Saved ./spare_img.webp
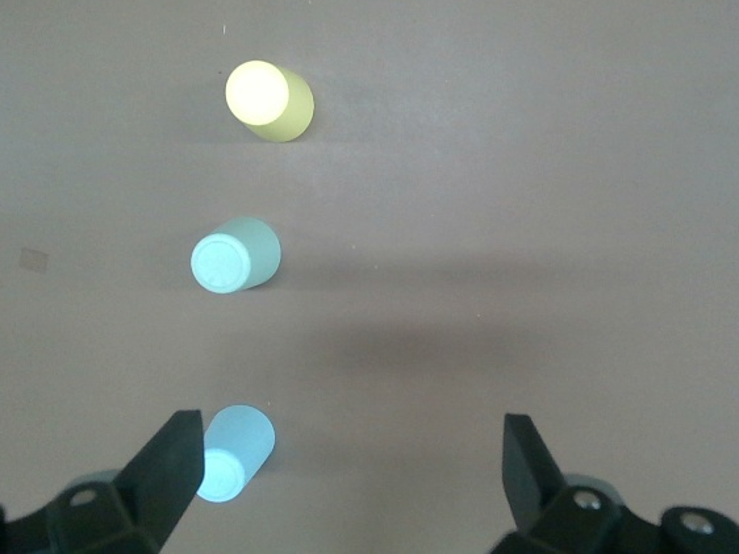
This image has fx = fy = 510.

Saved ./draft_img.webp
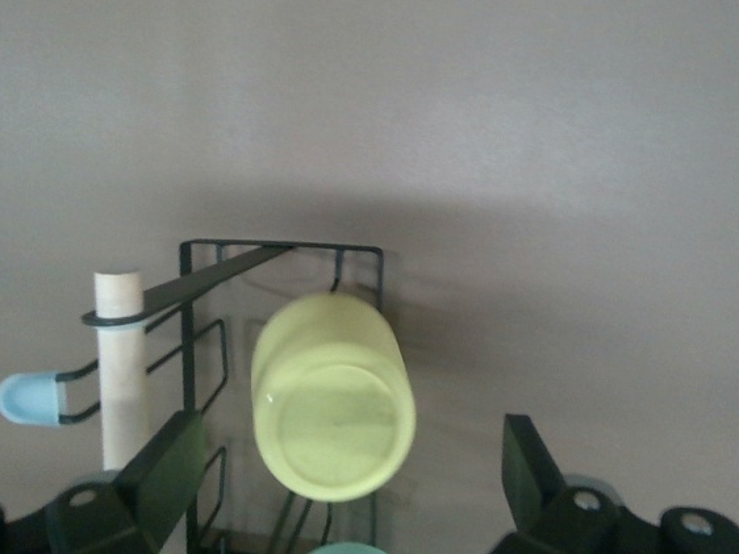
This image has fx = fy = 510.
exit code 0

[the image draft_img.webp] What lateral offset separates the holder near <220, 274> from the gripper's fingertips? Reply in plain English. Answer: About 0.068 m to the left, I think.
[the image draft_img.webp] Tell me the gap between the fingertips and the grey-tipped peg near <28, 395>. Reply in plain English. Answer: The fingertips are 0.128 m from the grey-tipped peg near <28, 395>.
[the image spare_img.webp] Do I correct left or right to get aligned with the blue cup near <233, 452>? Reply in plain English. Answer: My answer: left.
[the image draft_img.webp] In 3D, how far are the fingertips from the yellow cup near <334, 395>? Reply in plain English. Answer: approx 0.029 m
